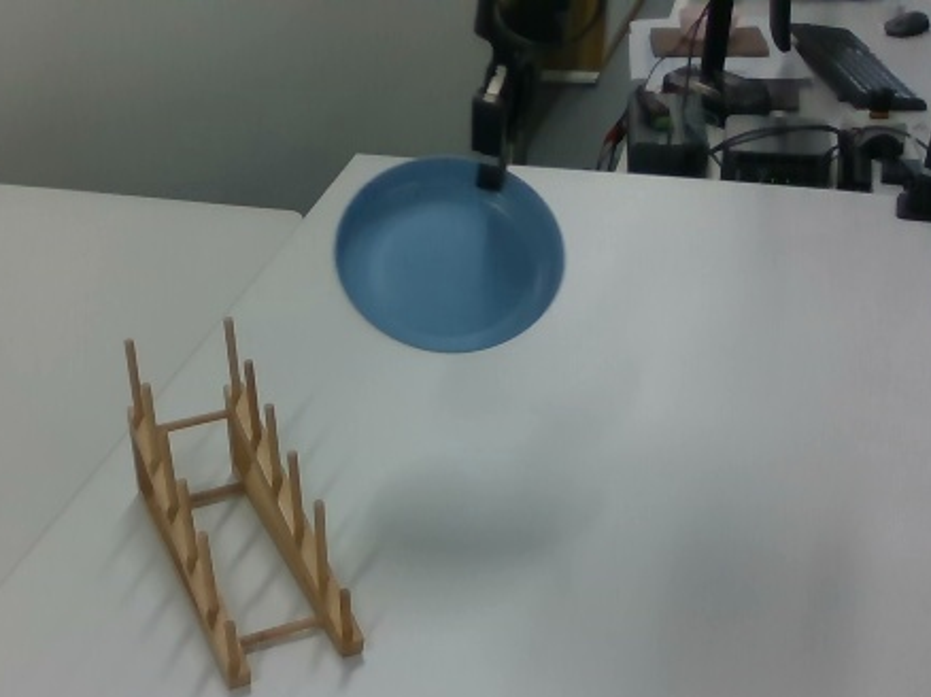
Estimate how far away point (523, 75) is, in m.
1.080
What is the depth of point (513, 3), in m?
1.040
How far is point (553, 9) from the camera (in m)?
1.040
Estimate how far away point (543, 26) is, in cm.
104.4
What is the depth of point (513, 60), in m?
1.058
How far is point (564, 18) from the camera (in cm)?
105.6
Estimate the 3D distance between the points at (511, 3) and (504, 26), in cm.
1.8
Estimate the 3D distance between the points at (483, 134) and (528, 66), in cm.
6.8
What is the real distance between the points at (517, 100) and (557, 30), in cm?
6.4
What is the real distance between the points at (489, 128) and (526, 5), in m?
0.099
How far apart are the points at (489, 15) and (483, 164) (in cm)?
12.8
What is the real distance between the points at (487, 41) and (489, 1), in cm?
3.1
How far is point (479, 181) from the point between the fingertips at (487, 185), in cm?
1.8
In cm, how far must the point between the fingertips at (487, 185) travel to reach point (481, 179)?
2.0
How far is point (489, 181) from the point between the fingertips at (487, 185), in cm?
2.0
